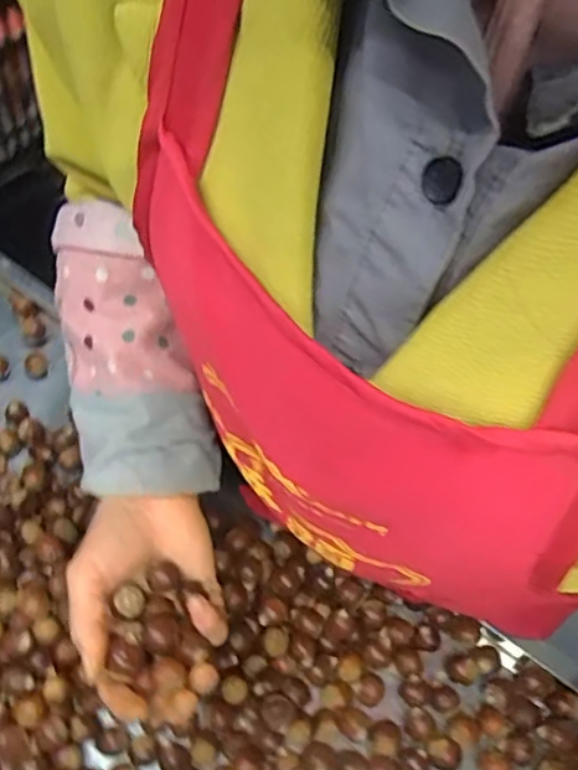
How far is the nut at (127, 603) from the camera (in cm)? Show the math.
Edges: (129, 582), (129, 620)
Physical span ≈ 2.3 cm
Span in the image = 620 − 582 = 38 px
Focal length ≈ 700 px
Distance from the camera = focal length × physical span ÷ span in the image = 700 × 2.3 ÷ 38 = 42.4 cm
